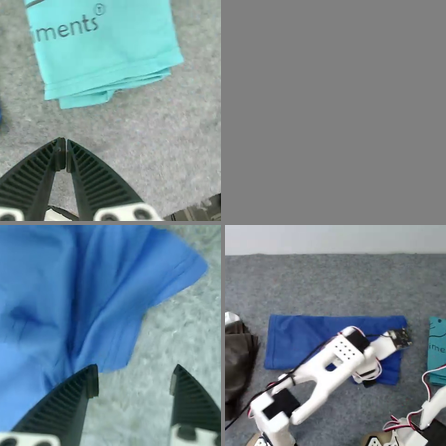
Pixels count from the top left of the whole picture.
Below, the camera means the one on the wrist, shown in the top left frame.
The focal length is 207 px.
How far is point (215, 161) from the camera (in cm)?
27.8
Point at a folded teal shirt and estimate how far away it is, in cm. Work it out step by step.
Position in the image: (103, 51)
Endpoints: (36, 57), (174, 28)
Size in the image = √((174 - 36)² + (57 - 28)²) = 141 px
Physical size ≈ 14.9 cm
Depth = focal length · physical size / size in the image = 207 · 14.9 / 141 = 21.9 cm
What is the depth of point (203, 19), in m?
0.240
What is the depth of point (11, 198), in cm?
8.3
